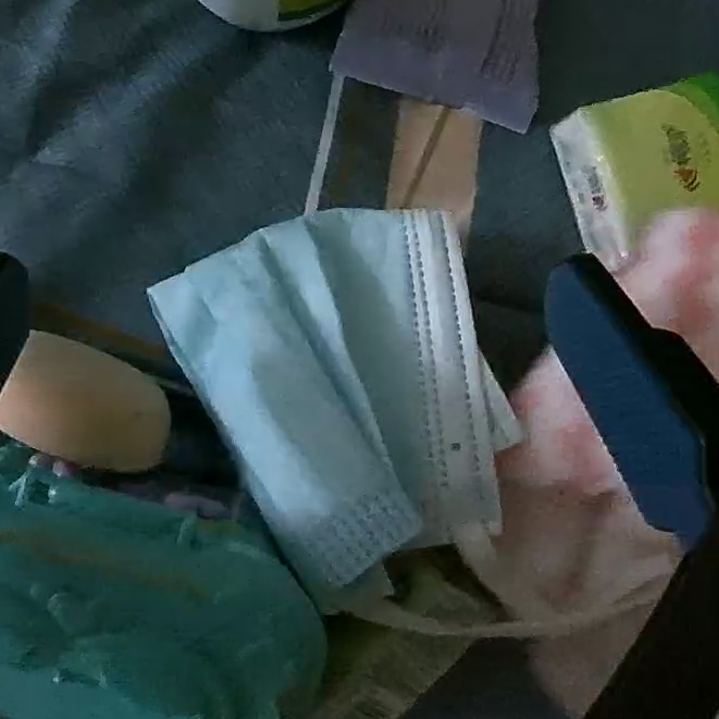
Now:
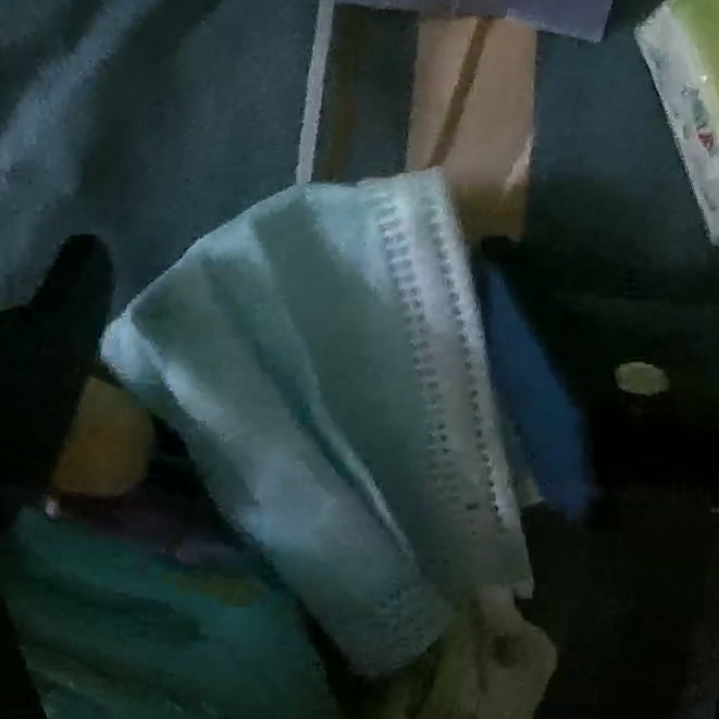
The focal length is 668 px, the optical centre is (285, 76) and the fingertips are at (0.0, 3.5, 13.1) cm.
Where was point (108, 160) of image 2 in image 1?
[156, 170]
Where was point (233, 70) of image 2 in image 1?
[264, 116]
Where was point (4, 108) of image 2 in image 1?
[62, 114]
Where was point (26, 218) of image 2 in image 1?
[81, 209]
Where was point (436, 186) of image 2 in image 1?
[446, 216]
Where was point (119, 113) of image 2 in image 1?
[169, 135]
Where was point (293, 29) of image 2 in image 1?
[312, 93]
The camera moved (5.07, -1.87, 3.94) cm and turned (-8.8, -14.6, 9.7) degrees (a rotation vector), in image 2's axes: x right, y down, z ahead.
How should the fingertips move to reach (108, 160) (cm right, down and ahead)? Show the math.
Match in image 1: (156, 170)
Lens distortion: small
With the camera's turn undone = (156, 170) rotated by (8.8, 14.6, -9.7) degrees = (336, 72)
Shift in x = 336 − 108 = 228 px
Pixels from centre = 336 − 285 = 51 px
Depth = (focal length × move right − pixels from centre × move ahead) / shift = (668 × 5.07 − 51 × 3.94) / 228 = (3386.76 − 200.94) / 228 = 3185.82 / 228 = 14.0 cm
Right of the camera = (x − centre x) × depth / focal length = (108 − 285) × 14.0 / 668 = -3.7 cm
Down from the camera = (y − centre y) × depth / focal length = (160 − 76) × 14.0 / 668 = 1.8 cm
Offset = (right, down, depth) − fingertips = (-3.7, 1.8, 14.0) − (0.0, 3.5, 13.1) = (-3.7, -1.7, 0.9) cm
Between the fingers? maybe
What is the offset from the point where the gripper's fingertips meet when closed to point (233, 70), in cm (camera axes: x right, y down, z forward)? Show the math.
Match in image 1: (264, 116)
Lens distortion: small
With the camera's turn undone = (264, 116) rotated by (8.8, 14.6, -9.7) degrees = (435, 1)
Shift in x = 435 − 233 = 202 px
Pixels from centre = 435 − 285 = 150 px
Depth = (focal length × move right − pixels from centre × move ahead) / shift = (668 × 5.07 − 150 × 3.94) / 202 = (3386.76 − 591) / 202 = 2795.76 / 202 = 13.8 cm
Right of the camera = (x − centre x) × depth / focal length = (233 − 285) × 13.8 / 668 = -1.1 cm
Down from the camera = (y − centre y) × depth / focal length = (70 − 76) × 13.8 / 668 = -0.1 cm
Offset = (right, down, depth) − fingertips = (-1.1, -0.1, 13.8) − (0.0, 3.5, 13.1) = (-1.1, -3.6, 0.7) cm
Between the fingers? no
